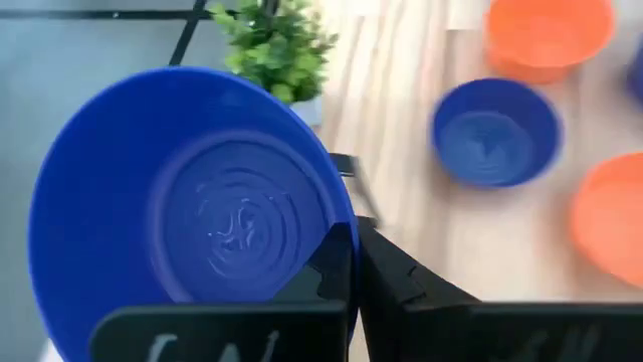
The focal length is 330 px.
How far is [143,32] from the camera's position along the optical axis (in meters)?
1.610

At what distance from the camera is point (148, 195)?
143 mm

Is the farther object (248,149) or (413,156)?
(413,156)

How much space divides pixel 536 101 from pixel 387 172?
16.3cm

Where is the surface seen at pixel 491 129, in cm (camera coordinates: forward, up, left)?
(35.4, 6.1, -18.3)

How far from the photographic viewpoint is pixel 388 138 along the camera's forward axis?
0.382 meters

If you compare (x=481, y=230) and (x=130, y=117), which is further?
(x=481, y=230)

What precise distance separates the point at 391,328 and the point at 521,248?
0.310 m

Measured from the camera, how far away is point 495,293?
309mm

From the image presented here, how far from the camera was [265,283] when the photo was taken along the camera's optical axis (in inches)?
5.53

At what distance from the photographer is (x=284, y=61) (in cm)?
28.7

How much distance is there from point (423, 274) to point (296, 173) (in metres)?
0.076

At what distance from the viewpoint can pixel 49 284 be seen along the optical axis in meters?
0.118

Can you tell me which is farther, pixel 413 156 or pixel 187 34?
pixel 187 34

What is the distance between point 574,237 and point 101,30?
2131 mm

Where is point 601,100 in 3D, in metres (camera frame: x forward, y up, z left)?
(0.344, 0.091, -0.296)

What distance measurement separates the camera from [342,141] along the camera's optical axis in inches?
15.46

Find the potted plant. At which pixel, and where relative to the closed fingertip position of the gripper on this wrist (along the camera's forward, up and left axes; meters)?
(276, 44), offset (0.172, 0.141, 0.051)
